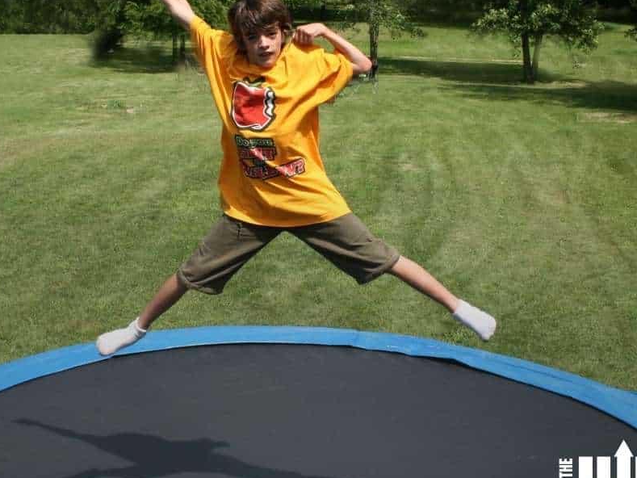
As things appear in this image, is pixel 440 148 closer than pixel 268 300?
No

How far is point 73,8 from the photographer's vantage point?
87.6ft

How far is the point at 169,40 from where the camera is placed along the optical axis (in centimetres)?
2509

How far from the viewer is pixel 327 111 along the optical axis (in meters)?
15.5

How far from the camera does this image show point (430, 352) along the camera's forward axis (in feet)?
16.8

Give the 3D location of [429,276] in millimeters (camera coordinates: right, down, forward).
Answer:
(385, 130, 3745)

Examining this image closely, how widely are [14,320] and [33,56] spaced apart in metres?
17.2

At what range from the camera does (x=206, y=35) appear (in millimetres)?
3733

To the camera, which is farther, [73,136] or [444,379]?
[73,136]

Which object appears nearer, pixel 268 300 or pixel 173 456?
pixel 173 456

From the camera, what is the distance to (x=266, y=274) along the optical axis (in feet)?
23.3

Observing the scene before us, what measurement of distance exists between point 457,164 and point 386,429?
7.40 m

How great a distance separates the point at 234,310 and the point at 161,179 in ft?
13.5

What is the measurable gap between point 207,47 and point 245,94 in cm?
25

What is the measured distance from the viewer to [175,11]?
3761mm

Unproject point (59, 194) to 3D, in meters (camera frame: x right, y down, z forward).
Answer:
(-2.31, -0.40, 9.44)

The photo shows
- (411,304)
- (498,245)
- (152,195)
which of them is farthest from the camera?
(152,195)

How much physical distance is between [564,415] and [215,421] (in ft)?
4.67

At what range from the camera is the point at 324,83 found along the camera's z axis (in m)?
3.67

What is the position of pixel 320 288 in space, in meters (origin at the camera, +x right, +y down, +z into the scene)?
(0.01, 0.31, 6.80)

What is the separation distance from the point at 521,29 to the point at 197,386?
672 inches

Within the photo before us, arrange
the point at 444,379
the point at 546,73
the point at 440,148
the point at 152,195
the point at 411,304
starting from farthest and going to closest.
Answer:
the point at 546,73 → the point at 440,148 → the point at 152,195 → the point at 411,304 → the point at 444,379

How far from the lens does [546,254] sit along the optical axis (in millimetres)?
7807
